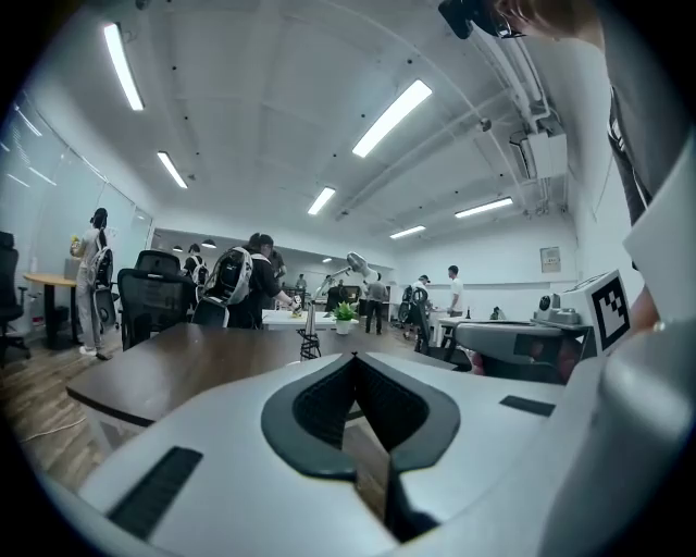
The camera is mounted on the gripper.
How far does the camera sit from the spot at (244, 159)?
2747 mm
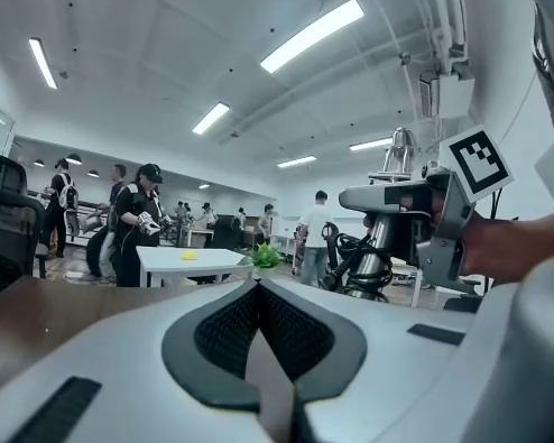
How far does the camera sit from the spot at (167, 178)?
4350 mm
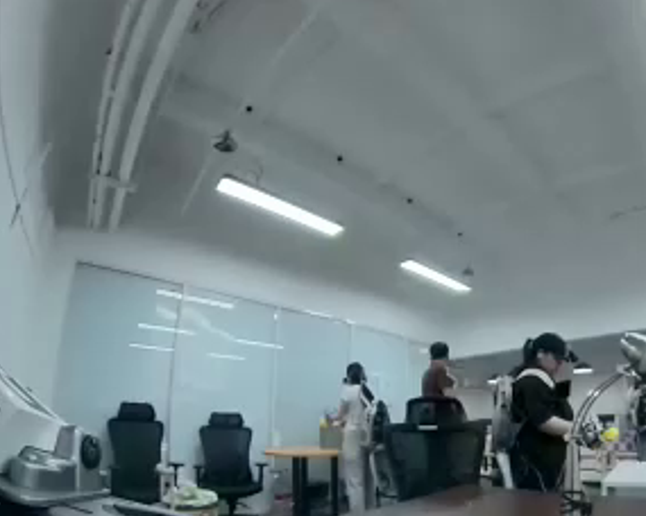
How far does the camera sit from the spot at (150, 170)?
4086 mm
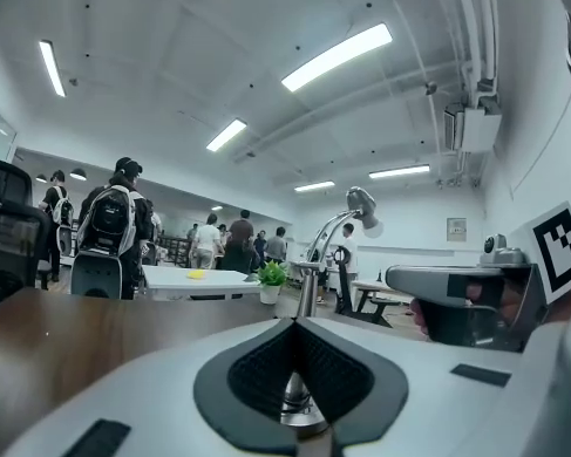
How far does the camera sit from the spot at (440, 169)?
2865 mm
